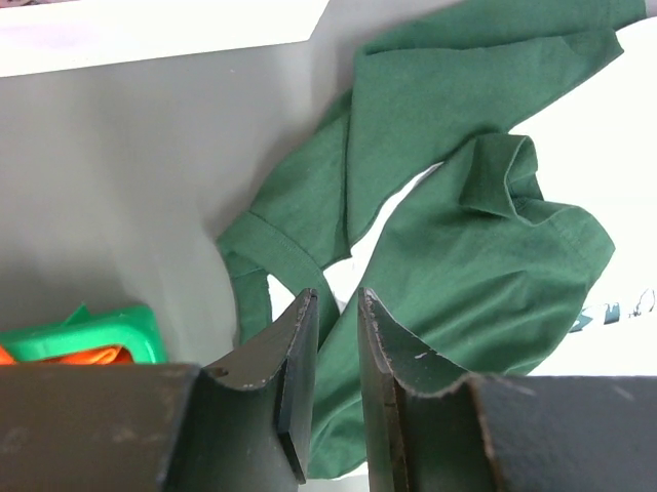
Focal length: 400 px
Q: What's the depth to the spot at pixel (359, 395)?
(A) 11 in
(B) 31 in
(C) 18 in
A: A
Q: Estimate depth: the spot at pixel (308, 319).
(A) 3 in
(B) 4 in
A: B
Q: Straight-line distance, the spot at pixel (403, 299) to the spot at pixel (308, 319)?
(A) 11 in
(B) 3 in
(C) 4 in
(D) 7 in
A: D
